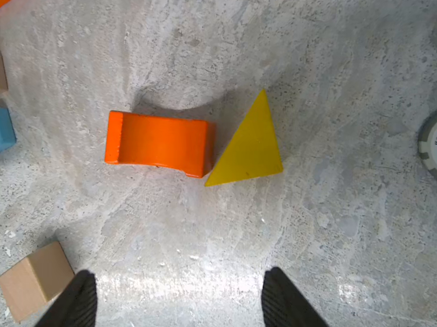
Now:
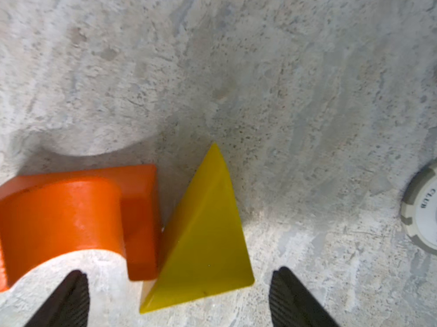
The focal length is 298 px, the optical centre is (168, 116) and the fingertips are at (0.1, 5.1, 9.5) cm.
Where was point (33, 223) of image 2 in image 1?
[144, 131]
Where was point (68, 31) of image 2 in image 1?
[172, 31]
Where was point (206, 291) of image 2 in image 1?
[249, 173]
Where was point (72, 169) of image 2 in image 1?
[168, 115]
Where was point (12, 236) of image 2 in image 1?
[127, 134]
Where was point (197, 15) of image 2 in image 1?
[249, 15]
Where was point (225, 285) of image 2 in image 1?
[262, 171]
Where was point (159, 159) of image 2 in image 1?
[224, 107]
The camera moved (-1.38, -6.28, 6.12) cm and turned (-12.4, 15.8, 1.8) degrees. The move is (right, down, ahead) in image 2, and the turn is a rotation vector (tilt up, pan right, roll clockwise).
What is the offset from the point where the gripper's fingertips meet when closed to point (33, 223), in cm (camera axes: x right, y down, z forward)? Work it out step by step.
Match in image 1: (144, 131)
Lens distortion: small
With the camera's turn undone = (144, 131) rotated by (12.4, -15.8, -1.8) degrees = (55, 67)
Shift in y = 67 - 223 = -156 px
Pixels from centre = 67 - 116 = -49 px
Depth = (focal length * move down - pixels from centre * move ahead) / shift = (298 * (-6.28) - (-49) * 6.12) / (-156) = (-1871.44 - (-299.88)) / (-156) = -1571.56 / (-156) = 10.1 cm
Right of the camera: about -4.6 cm
Down from the camera: about 3.4 cm
Offset = (right, down, depth) - fingertips = (-4.6, 3.4, 10.1) - (0.1, 5.1, 9.5) = (-4.7, -1.7, 0.6) cm
Between the fingers? maybe
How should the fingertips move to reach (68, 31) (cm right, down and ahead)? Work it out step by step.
Match in image 1: (172, 31)
Lens distortion: small
With the camera's turn undone = (172, 31) rotated by (12.4, -15.8, -1.8) degrees = (80, -49)
Shift in y = -49 - 31 = -80 px
Pixels from centre = -49 - 116 = -165 px
Depth = (focal length * move down - pixels from centre * move ahead) / shift = (298 * (-6.28) - (-165) * 6.12) / (-80) = (-1871.44 - (-1009.8)) / (-80) = -861.64 / (-80) = 10.8 cm
Right of the camera: about -3.6 cm
Down from the camera: about -2.9 cm
Offset = (right, down, depth) - fingertips = (-3.6, -2.9, 10.8) - (0.1, 5.1, 9.5) = (-3.7, -8.0, 1.3) cm
Between the fingers? no
